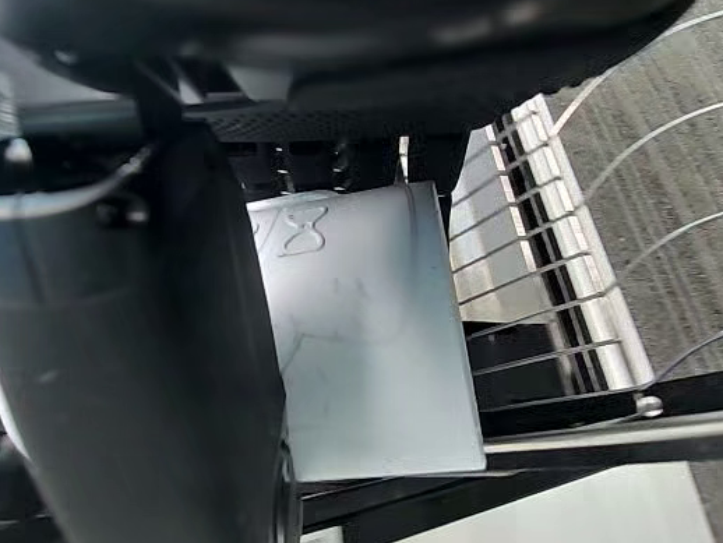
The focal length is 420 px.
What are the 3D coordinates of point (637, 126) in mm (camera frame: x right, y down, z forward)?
(380, -200, 590)

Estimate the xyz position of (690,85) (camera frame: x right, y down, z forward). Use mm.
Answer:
(419, -237, 543)

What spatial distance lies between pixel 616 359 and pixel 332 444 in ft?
1.73

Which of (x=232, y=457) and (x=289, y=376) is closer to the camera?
(x=232, y=457)

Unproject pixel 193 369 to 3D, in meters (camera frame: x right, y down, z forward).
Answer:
(-0.022, 0.013, 0.055)

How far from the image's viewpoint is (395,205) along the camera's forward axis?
3.90 inches

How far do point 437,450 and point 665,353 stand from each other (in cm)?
58.4

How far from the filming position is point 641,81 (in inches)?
23.19

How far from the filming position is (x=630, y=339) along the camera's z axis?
54.8 centimetres

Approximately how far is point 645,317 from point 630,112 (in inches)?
11.22

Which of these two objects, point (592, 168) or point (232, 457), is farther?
point (592, 168)

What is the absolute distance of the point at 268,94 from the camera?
58 mm

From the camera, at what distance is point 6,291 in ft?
0.14

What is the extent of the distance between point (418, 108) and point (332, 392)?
0.190 ft

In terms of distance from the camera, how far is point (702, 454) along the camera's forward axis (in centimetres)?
13.7

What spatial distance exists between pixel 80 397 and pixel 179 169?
2.9cm

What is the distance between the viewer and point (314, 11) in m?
0.04

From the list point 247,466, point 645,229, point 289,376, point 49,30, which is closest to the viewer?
point 49,30

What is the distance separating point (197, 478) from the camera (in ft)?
0.19

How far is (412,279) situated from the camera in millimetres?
94

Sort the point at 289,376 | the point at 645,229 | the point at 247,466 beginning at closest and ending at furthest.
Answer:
1. the point at 247,466
2. the point at 289,376
3. the point at 645,229

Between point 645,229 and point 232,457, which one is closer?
point 232,457

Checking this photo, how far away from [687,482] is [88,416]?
646 mm
